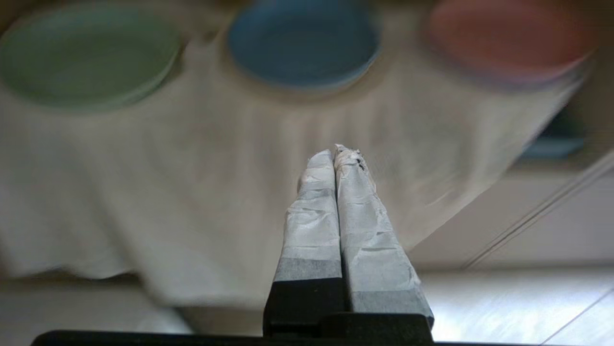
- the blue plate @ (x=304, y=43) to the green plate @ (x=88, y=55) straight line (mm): 283
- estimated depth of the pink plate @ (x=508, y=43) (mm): 430
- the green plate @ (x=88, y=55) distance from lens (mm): 398
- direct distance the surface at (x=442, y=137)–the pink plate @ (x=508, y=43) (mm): 178
